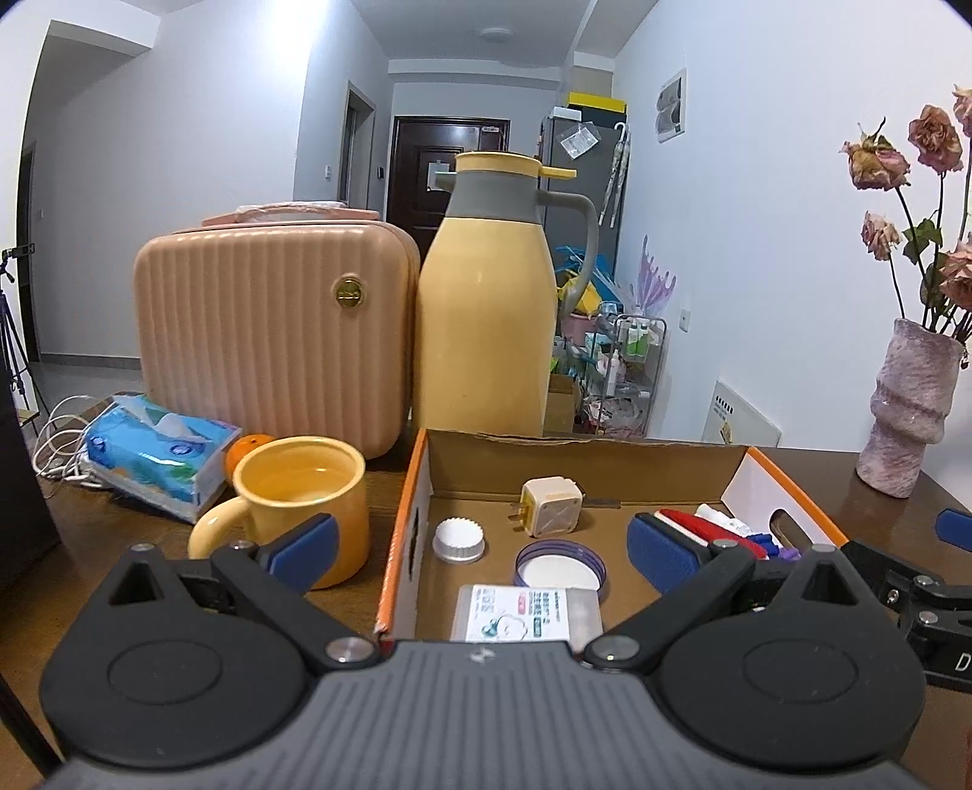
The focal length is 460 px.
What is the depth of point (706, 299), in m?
1.539
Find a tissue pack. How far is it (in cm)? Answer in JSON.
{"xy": [153, 454], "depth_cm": 30.3}
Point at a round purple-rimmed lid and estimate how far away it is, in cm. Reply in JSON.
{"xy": [548, 547], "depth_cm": 34.1}
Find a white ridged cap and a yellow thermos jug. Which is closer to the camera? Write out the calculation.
White ridged cap: at (457, 541), depth ≈ 33.0 cm
Yellow thermos jug: at (487, 286), depth ≈ 38.3 cm
Depths: 33.0 < 38.3
Answer: white ridged cap
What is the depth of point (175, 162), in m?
2.081
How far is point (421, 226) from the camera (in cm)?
431.5
